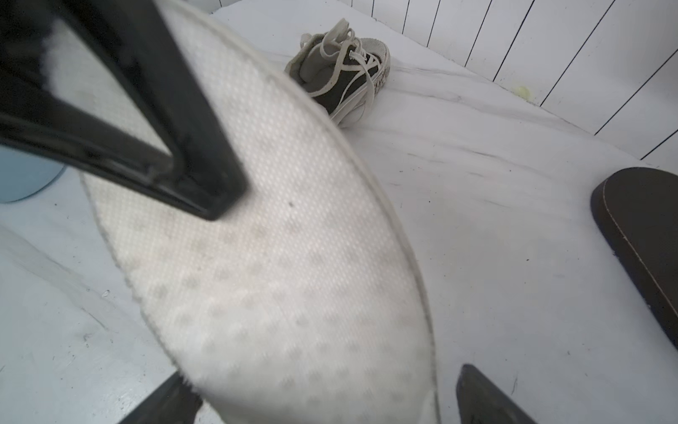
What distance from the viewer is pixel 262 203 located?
6.7 centimetres

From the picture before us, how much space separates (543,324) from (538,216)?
4.74 inches

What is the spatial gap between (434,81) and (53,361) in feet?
1.87

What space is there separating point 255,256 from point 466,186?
0.34m

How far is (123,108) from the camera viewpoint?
5.8cm

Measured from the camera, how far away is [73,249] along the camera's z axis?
0.29m

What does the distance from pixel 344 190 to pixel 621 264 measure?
380 mm

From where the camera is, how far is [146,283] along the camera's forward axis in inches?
2.95

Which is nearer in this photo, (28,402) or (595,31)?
(28,402)

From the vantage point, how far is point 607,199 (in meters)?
0.33

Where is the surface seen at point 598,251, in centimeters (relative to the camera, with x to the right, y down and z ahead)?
(27.3, 4.0, 31.4)

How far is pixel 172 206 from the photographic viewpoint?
2.63 inches

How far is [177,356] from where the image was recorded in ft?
0.26

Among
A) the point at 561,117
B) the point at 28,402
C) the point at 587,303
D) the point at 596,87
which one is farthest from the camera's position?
the point at 561,117

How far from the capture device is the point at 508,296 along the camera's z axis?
0.28 meters

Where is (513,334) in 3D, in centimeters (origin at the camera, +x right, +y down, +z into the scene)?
(15.8, 10.5, 26.4)

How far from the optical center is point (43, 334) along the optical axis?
24.3cm

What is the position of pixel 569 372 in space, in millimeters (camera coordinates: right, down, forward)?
(197, 129, 249)

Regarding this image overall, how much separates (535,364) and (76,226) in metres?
0.48

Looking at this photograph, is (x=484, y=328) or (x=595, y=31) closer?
(x=484, y=328)

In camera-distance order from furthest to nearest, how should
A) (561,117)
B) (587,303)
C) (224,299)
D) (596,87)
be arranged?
(561,117)
(596,87)
(587,303)
(224,299)

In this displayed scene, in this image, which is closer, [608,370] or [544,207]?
[608,370]

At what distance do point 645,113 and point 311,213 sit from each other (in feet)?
1.60
